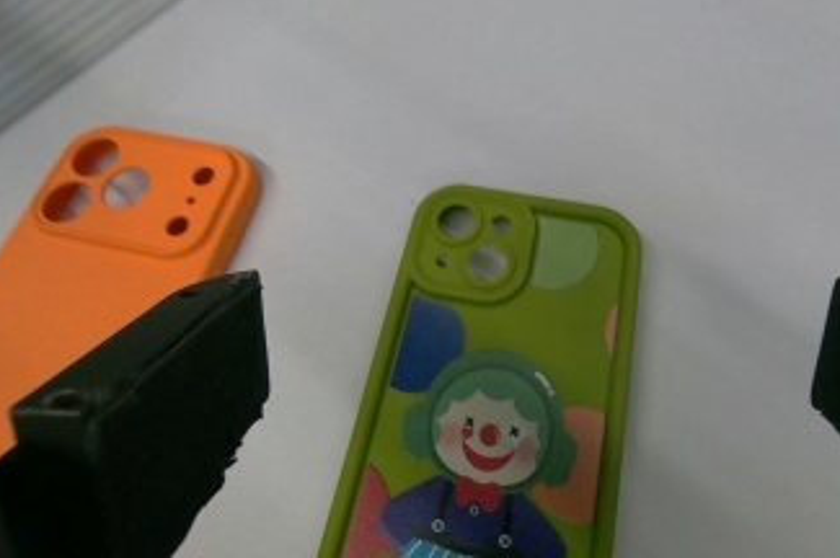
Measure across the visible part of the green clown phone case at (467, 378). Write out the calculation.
True span ≈ 7.4 cm
Endpoints: (374, 369), (626, 396)
Span in pixels = sqrt((626 - 374)^2 + (396 - 369)^2) = 253 px
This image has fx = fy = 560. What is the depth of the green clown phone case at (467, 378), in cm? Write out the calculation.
Depth = focal length * true span / span in pixels = 560 * 7.4 / 253 = 16.4 cm
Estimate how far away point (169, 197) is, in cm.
19.4
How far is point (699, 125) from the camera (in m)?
0.21
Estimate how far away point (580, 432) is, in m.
0.16
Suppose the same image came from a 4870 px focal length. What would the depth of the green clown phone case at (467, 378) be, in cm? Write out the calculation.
Depth = focal length * true span / span in pixels = 4870 * 7.4 / 253 = 142.4 cm
